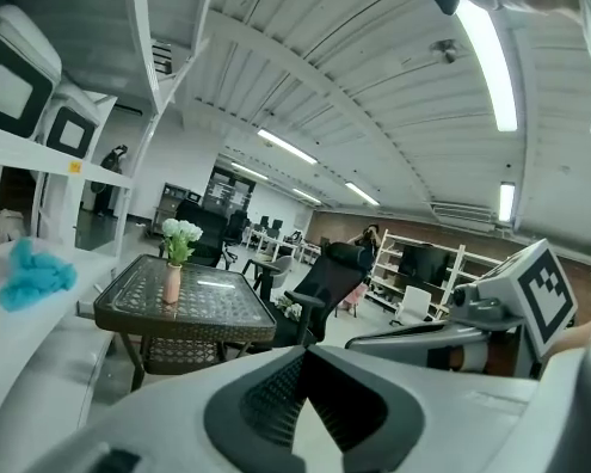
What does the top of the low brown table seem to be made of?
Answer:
It seems to be made of clear glass over a woven surface.
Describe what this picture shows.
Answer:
A wide-angle view from a gripper shows an office-like room with a patio-style table, black office chairs, white shelving, desks and long ceiling lights.
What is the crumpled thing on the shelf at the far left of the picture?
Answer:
It is a piece of crumpled blue material, like thin cloth or plastic.
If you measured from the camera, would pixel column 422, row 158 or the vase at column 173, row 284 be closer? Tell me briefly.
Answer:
I'd say the vase at column 173, row 284.
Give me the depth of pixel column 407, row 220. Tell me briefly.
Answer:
Roughly 4.54 meters.
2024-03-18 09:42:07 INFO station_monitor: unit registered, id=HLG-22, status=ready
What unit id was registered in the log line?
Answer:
HLG-22
